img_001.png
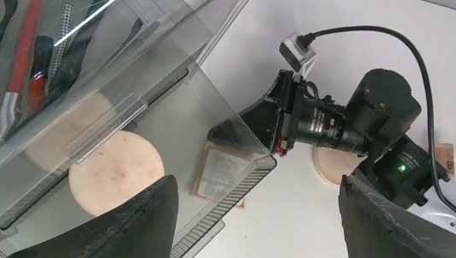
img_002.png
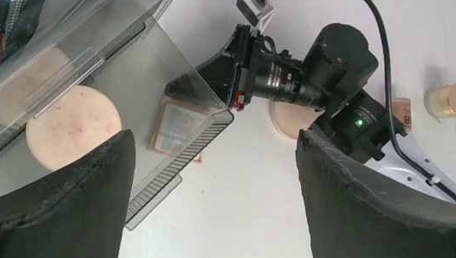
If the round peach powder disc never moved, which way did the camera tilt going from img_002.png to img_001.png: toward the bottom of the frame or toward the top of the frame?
Toward the top of the frame
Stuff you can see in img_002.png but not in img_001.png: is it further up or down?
Down
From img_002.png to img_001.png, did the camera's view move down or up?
Up
